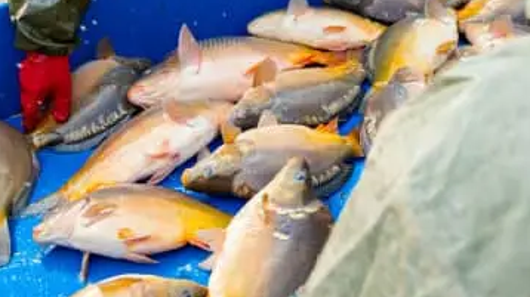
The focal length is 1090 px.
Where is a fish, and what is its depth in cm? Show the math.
Pixel: (219, 68)
Opposite edges: (129, 86), (347, 55)
Apparent span = √((347 − 129)² + (86 − 55)²) = 220 px
Real span ≈ 40.0 cm
Distance from the camera = focal length × real span / apparent span = 1090 × 40.0 / 220 = 198.2 cm
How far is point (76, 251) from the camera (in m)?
1.679
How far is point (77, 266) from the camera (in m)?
1.652
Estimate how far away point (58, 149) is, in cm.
190.1
